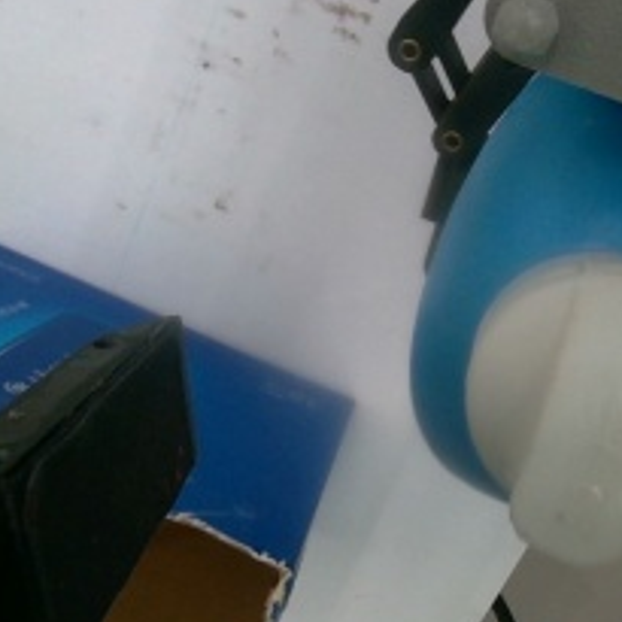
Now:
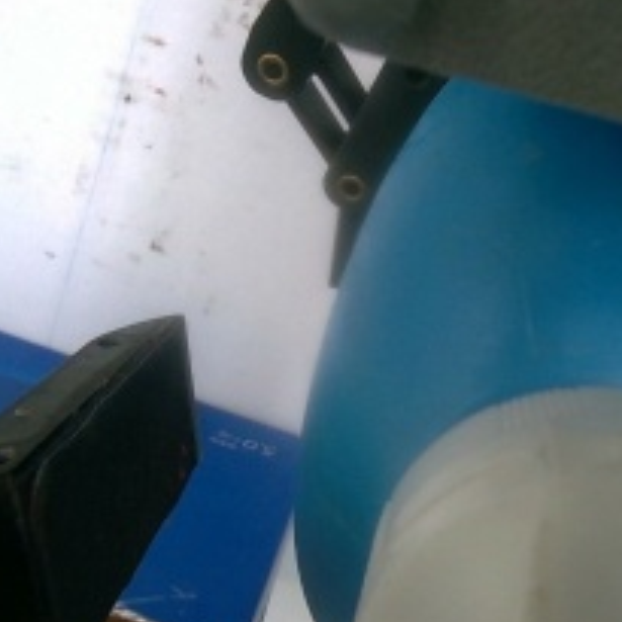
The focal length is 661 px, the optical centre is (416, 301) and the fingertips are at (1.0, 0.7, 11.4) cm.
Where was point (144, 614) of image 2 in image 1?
[212, 525]
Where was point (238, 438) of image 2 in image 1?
[283, 389]
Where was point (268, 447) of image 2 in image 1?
[310, 398]
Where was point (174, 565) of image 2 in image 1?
[234, 488]
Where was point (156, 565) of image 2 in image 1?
[219, 486]
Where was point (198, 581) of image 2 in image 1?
[256, 504]
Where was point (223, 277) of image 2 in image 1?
[278, 238]
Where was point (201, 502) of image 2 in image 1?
[254, 439]
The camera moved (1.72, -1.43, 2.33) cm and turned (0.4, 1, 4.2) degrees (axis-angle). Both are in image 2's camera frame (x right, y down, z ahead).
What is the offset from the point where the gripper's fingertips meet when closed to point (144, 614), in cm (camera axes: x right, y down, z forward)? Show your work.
Match in image 1: (212, 525)
Lens distortion: small
Without the rotation = (212, 525) rotated by (-0.4, -1, -4.2) degrees = (216, 546)
Disparity in x = 216 - 144 = 72 px
Pixels from centre = 216 - 416 = -200 px
Depth = (focal length * move right - pixels from centre * move ahead) / disparity = (661 * 1.72 - (-200) * 2.33) / 72 = (1136.92 - (-466)) / 72 = 1602.92 / 72 = 22.3 cm
Right of the camera = (x - centre x) * depth / focal length = (144 - 416) * 22.3 / 661 = -9.2 cm
Down from the camera = (y - centre y) * depth / focal length = (614 - 301) * 22.3 / 661 = 10.6 cm
From the fingertips = (right, down, depth) - fingertips = (-9.2, 10.6, 22.3) - (1.0, 0.7, 11.4) = (-10.2, 9.9, 10.9) cm
Is that point where the fingertips would close? no
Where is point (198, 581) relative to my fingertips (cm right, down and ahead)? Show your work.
Match in image 1: (256, 504)
Lens distortion: small
Without the rotation = (256, 504) rotated by (-0.4, -1, -4.2) degrees = (259, 522)
Disparity in x = 259 - 198 = 61 px
Pixels from centre = 259 - 416 = -157 px
Depth = (focal length * move right - pixels from centre * move ahead) / disparity = (661 * 1.72 - (-157) * 2.33) / 61 = (1136.92 - (-365.81)) / 61 = 1502.73 / 61 = 24.6 cm
Right of the camera = (x - centre x) * depth / focal length = (198 - 416) * 24.6 / 661 = -8.1 cm
Down from the camera = (y - centre y) * depth / focal length = (581 - 301) * 24.6 / 661 = 10.4 cm
From the fingertips = (right, down, depth) - fingertips = (-8.1, 10.4, 24.6) - (1.0, 0.7, 11.4) = (-9.1, 9.7, 13.2) cm
Is that point where the fingertips would close? no
